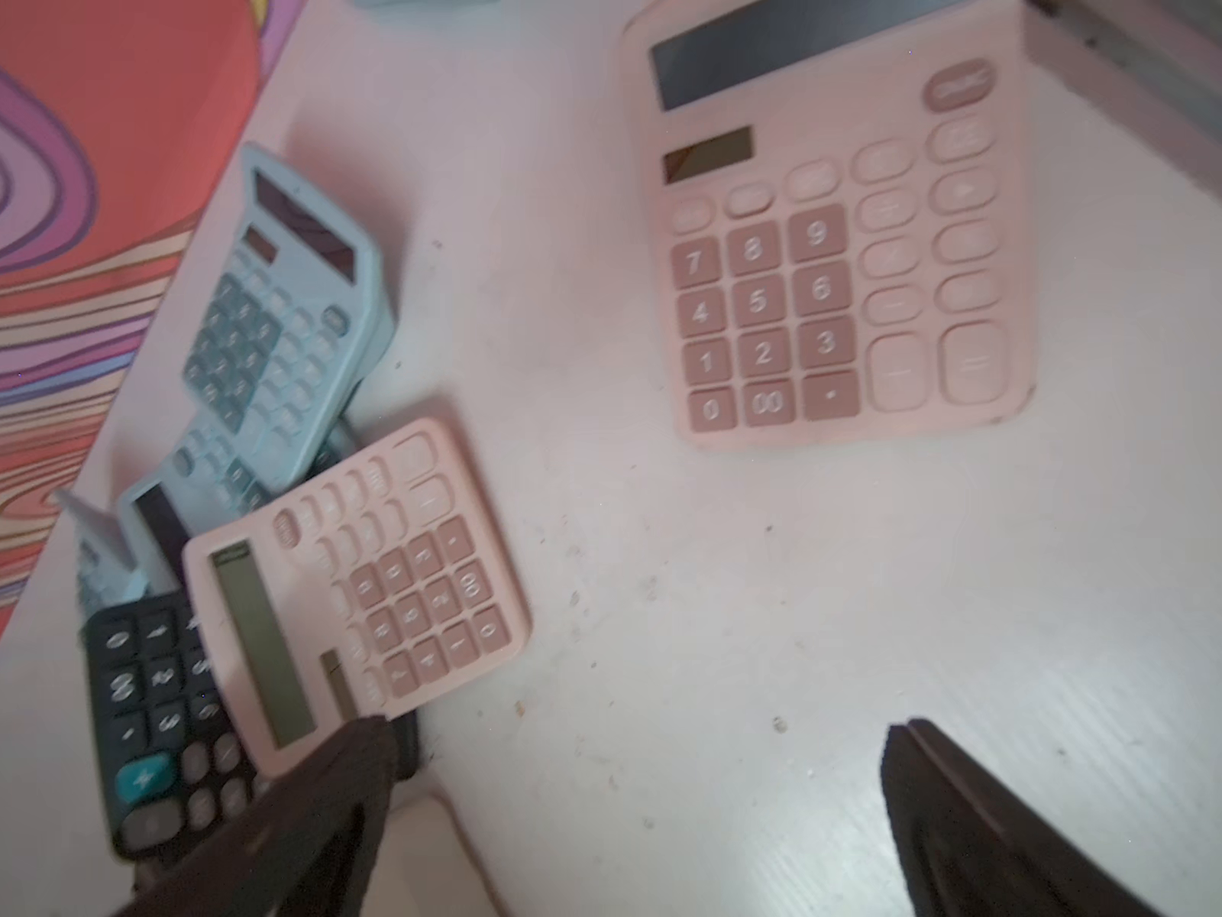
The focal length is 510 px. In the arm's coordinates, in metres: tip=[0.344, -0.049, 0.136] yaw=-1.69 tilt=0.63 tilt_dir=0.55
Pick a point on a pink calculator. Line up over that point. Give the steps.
Pink calculator: at (832, 131)
Spot straight below the gripper: (774, 600)
Gap right in the picture ≈ 0.024 m
Gap up in the picture ≈ 0.151 m
Picture right, in the arm's axes = (cos(yaw), sin(yaw)) = (cos(-1.69), sin(-1.69)) = (-0.119, -0.993)
Picture up, in the arm's axes = (-sin(yaw), cos(yaw)) = (0.993, -0.119)
Move = gap right × picture right + gap up × picture up = 0.024 × (-0.119, -0.993) + 0.151 × (0.993, -0.119) = (0.147, -0.042) m
Goal = tip + move = (0.344, -0.049) + (0.147, -0.042) = (0.491, -0.091) m
Distance to move = √(0.147² + (-0.042)²) = 0.153 m
Already lined up (within 0.02 m)? 0.153 ≥ 0.02, so no
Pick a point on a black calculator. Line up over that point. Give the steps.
Black calculator: at (180, 778)
Spot straight below the gripper: (774, 600)
Gap right in the picture ≈ -0.285 m
Gap up in the picture ≈ -0.102 m
Picture right, in the arm's axes = (cos(yaw), sin(yaw)) = (cos(-1.69), sin(-1.69)) = (-0.119, -0.993)
Picture up, in the arm's axes = (-sin(yaw), cos(yaw)) = (0.993, -0.119)
Move = gap right × picture right + gap up × picture up = -0.285 × (-0.119, -0.993) + (-0.102) × (0.993, -0.119) = (-0.067, 0.295) m
Goal = tip + move = (0.344, -0.049) + (-0.067, 0.295) = (0.277, 0.246) m
Distance to move = √((-0.067)² + 0.295²) = 0.303 m
Already lined up (within 0.02 m)? 0.303 ≥ 0.02, so no
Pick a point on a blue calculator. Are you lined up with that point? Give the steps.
Blue calculator: at (292, 338)
Spot straight below the gripper: (774, 600)
Gap right in the picture ≈ -0.247 m
Gap up in the picture ≈ 0.110 m
Picture right, in the arm's axes = (cos(yaw), sin(yaw)) = (cos(-1.69), sin(-1.69)) = (-0.119, -0.993)
Picture up, in the arm's axes = (-sin(yaw), cos(yaw)) = (0.993, -0.119)
Move = gap right × picture right + gap up × picture up = -0.247 × (-0.119, -0.993) + 0.110 × (0.993, -0.119) = (0.139, 0.232) m
Goal = tip + move = (0.344, -0.049) + (0.139, 0.232) = (0.483, 0.183) m
Distance to move = √(0.139² + 0.232²) = 0.270 m
Lined up (within 0.02 m)? 0.270 ≥ 0.02, so no
